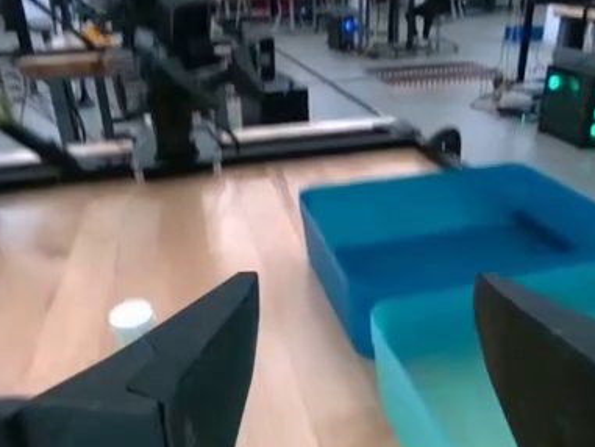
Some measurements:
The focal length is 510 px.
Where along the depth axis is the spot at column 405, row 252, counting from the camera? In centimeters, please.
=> Roughly 51.3 cm
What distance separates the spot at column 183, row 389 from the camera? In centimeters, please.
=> Roughly 6.5 cm
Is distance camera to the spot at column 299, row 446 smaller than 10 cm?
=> No
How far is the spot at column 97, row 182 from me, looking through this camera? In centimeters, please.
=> Roughly 72.8 cm
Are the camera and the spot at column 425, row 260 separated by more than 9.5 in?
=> Yes
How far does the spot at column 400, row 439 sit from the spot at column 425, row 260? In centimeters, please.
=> Roughly 22.6 cm
